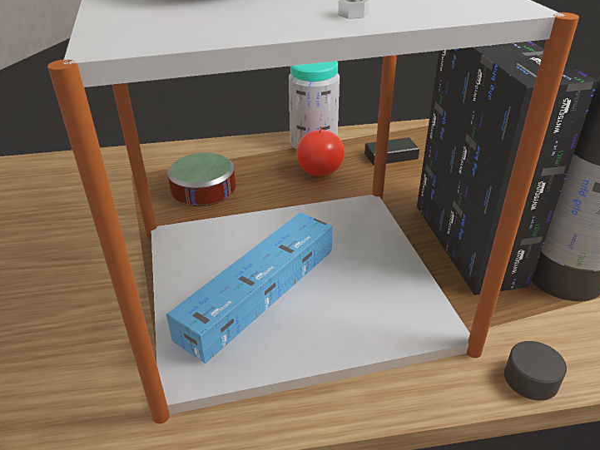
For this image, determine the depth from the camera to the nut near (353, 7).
~317 millimeters
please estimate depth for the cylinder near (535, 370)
~444 millimeters
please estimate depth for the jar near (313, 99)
~735 millimeters
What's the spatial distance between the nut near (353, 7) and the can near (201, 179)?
~393 millimeters
